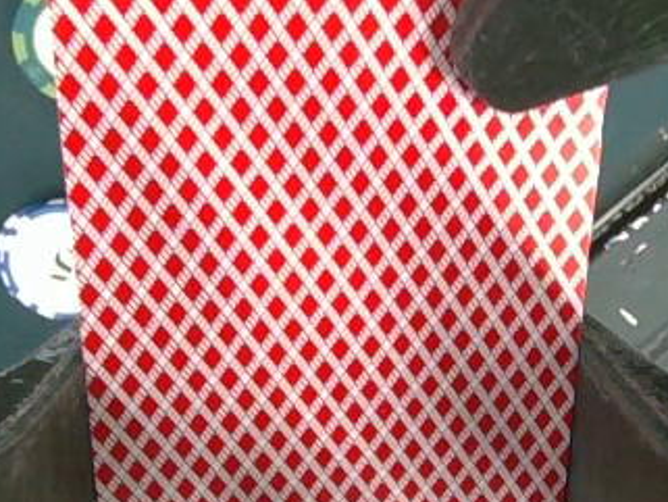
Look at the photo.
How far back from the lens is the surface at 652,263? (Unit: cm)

Roughly 32.7 cm from the viewpoint.

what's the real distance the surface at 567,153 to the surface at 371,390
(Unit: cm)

Roughly 3.8 cm.

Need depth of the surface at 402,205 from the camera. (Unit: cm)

Roughly 10.5 cm from the viewpoint.

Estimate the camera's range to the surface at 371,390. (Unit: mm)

Close to 113 mm.

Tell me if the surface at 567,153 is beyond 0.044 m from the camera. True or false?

true

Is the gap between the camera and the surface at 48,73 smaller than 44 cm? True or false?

true

